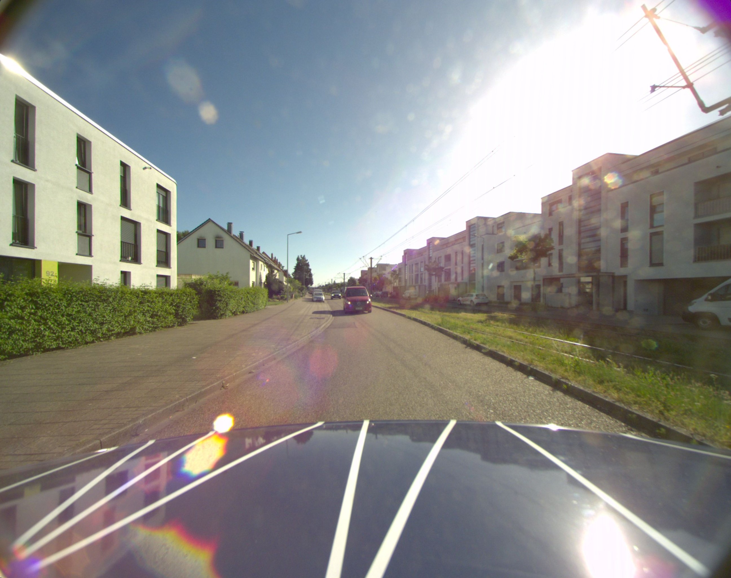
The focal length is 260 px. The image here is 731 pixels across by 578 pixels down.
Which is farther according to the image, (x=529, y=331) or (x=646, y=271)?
(x=646, y=271)

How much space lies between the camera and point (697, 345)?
7743 mm

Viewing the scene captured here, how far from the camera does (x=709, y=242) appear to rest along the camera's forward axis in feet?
55.1

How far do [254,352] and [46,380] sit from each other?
3.46 m

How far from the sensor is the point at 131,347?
690 centimetres

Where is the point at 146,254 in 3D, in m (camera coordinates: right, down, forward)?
(-12.96, -2.18, 15.10)

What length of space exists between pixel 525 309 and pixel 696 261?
9.94 metres

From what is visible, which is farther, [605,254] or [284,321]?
[605,254]

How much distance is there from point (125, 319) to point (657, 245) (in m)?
30.5

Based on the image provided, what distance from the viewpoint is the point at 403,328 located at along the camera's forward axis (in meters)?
11.3

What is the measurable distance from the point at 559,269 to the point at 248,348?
1186 inches

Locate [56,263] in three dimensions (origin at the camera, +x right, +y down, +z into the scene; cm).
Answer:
(-1225, -112, 1014)

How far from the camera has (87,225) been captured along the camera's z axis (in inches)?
454

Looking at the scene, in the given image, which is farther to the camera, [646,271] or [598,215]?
[598,215]

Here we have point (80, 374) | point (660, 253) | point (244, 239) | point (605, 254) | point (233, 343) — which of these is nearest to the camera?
point (80, 374)

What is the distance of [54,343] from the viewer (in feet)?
19.4

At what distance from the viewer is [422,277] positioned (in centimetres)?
6140

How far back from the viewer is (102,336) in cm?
699

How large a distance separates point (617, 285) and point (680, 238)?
549cm

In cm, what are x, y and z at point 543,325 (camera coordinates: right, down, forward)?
(811, 156, 1180)

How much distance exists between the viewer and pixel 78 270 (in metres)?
11.5

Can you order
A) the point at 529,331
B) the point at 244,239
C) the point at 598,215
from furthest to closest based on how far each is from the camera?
the point at 244,239, the point at 598,215, the point at 529,331

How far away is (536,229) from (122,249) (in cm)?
3830
